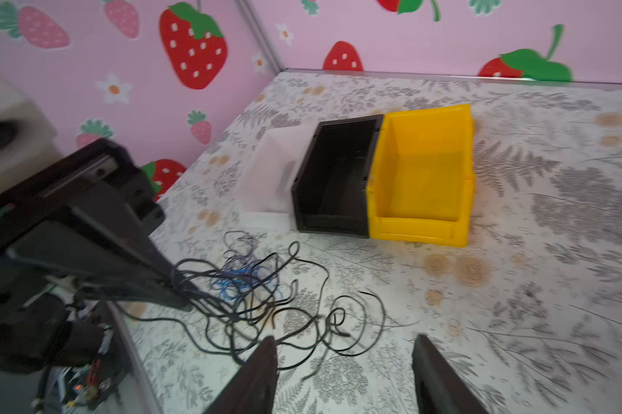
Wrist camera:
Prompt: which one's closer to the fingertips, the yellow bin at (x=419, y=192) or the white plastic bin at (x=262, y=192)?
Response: The yellow bin.

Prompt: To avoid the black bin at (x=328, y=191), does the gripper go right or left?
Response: Right.

